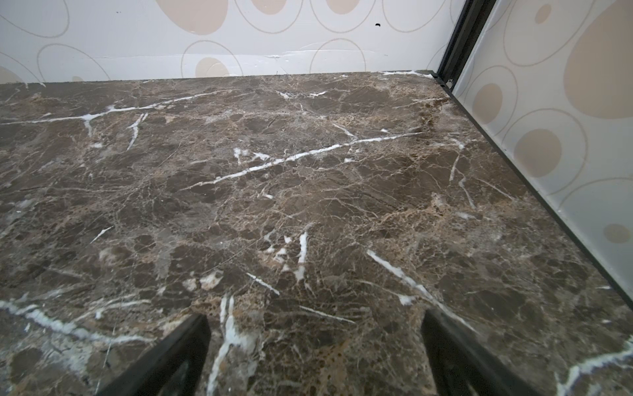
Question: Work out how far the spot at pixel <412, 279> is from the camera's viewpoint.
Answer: Roughly 0.169m from the viewpoint.

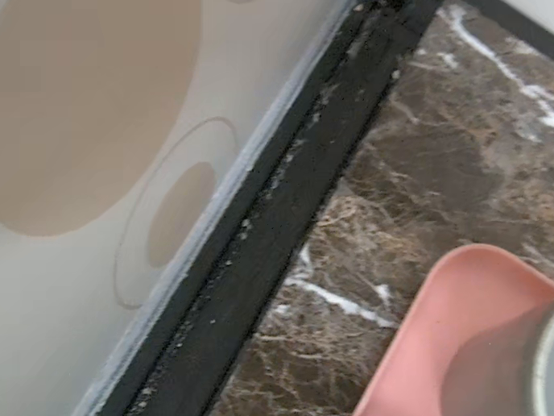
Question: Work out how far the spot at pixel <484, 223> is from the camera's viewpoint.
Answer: Roughly 0.291m from the viewpoint.

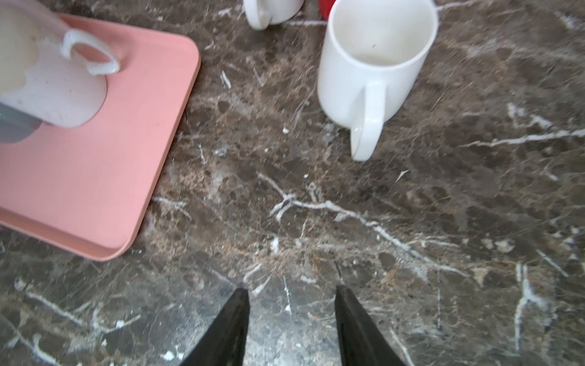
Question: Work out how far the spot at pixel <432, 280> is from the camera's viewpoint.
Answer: Roughly 0.196m from the viewpoint.

